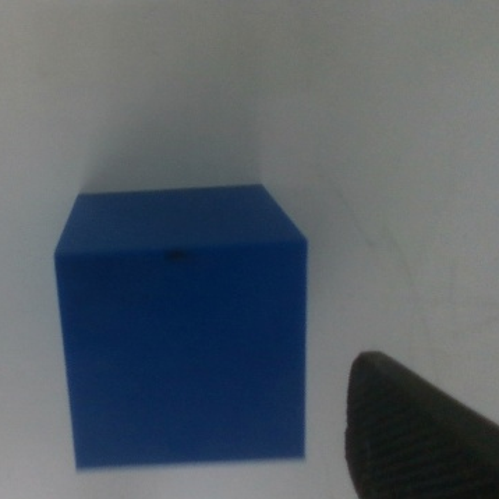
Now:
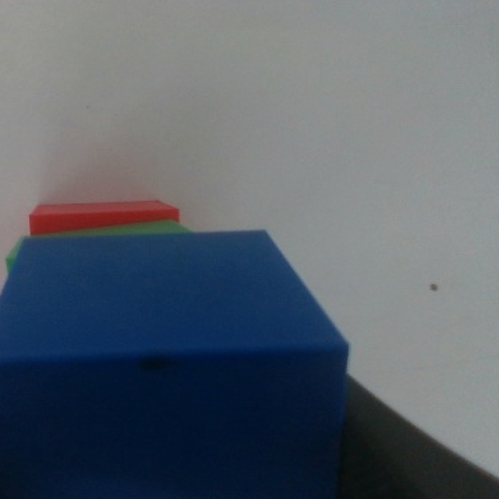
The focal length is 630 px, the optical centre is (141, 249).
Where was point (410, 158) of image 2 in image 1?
out of view
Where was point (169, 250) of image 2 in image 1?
moved
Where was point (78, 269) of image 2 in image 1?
moved
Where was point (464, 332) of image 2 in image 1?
out of view
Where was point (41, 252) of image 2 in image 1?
moved
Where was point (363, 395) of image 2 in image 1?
on the gripper
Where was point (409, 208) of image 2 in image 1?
out of view
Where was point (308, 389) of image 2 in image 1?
on the gripper
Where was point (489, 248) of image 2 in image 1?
out of view
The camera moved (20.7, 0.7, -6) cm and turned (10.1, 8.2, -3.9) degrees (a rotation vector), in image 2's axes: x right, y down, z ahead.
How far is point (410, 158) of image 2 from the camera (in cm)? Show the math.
In image 1: out of view, so can't triangulate
Depth by eye ≈ 26.8 cm
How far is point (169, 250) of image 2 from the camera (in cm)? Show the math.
In image 1: it moved, so can't triangulate
Depth by eye ≈ 16.8 cm
